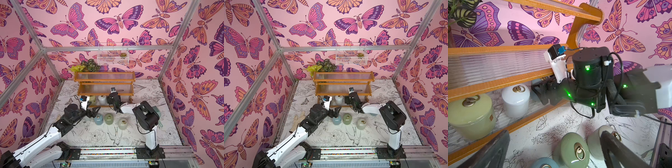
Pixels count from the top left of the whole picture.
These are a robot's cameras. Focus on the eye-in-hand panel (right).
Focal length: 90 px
[request] Tell me whether the jaws would still fall short of the yellow-green tea canister at (469, 115) once pushed 2 inches along their axis. (Y/N)
[reply] Y
[request] Say whether the arm needs to shift left or right to align with the yellow-green tea canister at (469, 115). Answer in a sentence.
[reply] To center on the yellow-green tea canister at (469, 115), the arm must translate left.
